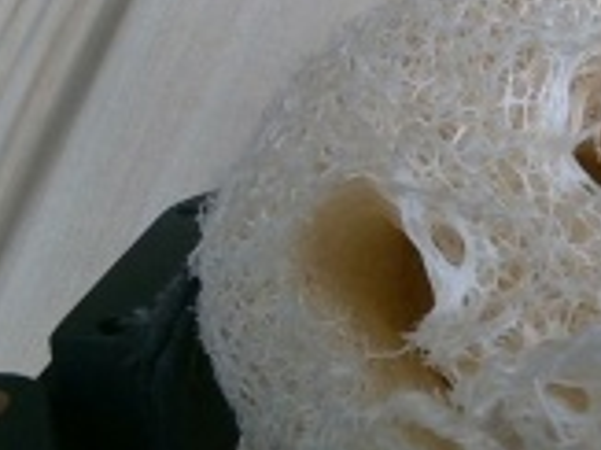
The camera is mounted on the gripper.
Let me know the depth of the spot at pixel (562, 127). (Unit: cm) 6.6 centimeters
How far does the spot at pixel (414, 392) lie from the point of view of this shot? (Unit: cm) 6.5 centimeters
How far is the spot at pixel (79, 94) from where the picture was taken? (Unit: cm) 15.9 centimeters
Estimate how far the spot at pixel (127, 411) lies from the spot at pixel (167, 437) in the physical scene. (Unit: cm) 0.5 centimeters
